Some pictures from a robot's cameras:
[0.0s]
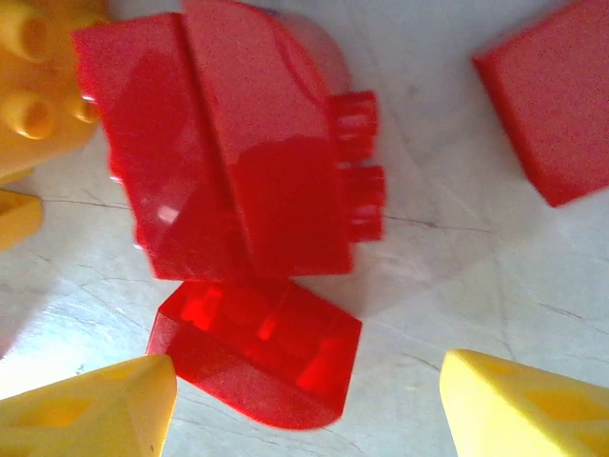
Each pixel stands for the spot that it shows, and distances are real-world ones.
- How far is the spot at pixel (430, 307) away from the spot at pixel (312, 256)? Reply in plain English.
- Around 52 millimeters.
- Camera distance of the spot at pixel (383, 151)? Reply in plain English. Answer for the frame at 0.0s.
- Close to 87 millimeters.
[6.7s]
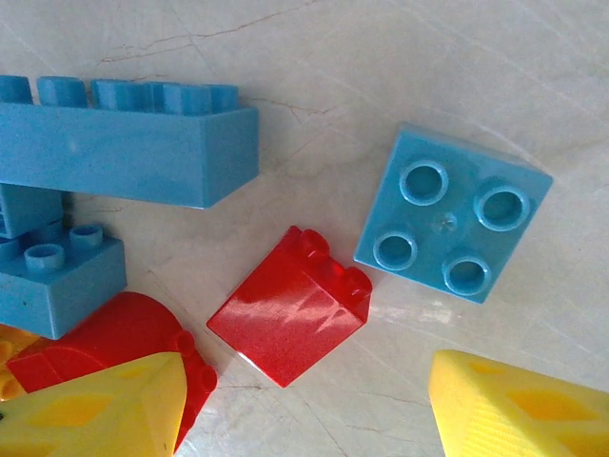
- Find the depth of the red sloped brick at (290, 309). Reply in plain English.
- Estimated at 103 millimeters.
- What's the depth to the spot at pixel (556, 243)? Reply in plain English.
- Looks like 95 millimeters.
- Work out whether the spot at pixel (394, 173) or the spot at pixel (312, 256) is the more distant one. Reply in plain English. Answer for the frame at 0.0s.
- The spot at pixel (394, 173), by depth.
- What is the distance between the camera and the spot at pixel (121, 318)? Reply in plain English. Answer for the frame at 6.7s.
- Roughly 122 millimeters.
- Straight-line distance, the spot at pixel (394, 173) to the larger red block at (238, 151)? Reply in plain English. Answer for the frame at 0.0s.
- I'd say 43 millimeters.
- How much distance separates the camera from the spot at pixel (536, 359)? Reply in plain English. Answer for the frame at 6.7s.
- It's 108 millimeters away.
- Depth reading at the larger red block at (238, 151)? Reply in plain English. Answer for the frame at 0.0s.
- Looks like 61 millimeters.
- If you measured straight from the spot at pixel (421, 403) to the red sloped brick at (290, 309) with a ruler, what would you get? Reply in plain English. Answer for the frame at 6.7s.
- approx 59 millimeters
